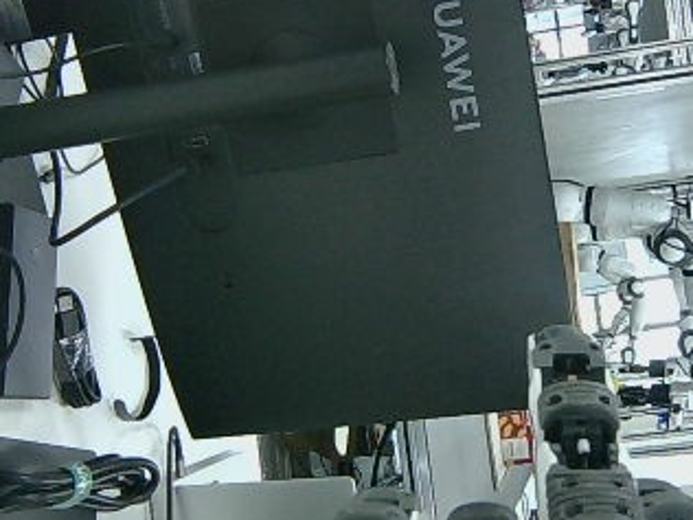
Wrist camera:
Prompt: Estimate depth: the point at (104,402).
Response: About 0.881 m.

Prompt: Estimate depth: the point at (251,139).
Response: About 0.726 m.

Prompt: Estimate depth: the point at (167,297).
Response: About 0.799 m.

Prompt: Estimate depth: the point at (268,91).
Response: About 0.636 m.

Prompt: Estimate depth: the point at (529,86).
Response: About 0.658 m.

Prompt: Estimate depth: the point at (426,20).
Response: About 0.660 m.

